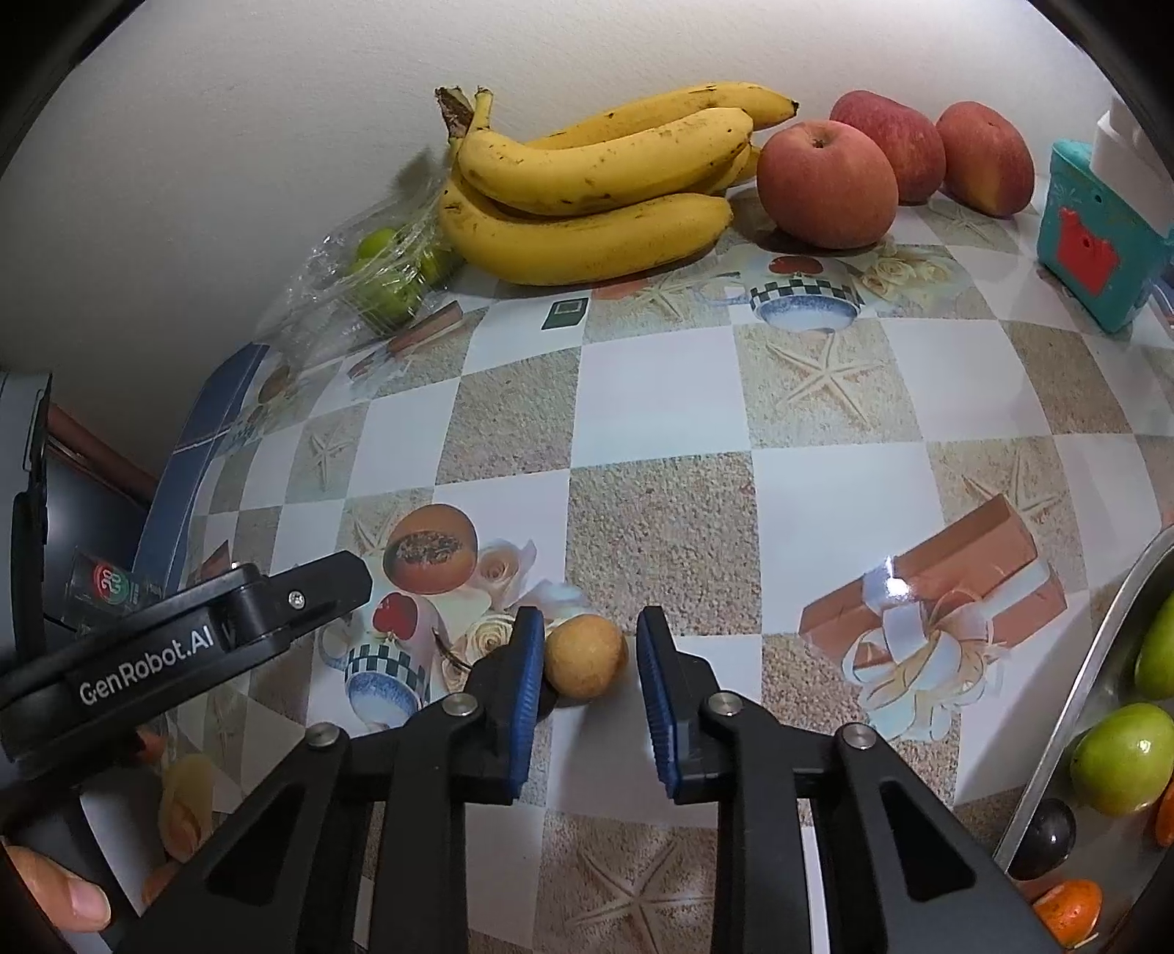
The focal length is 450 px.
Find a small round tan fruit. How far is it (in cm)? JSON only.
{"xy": [585, 647], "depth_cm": 12.2}
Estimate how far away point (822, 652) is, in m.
0.116
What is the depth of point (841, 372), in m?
0.147
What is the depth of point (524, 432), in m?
0.188
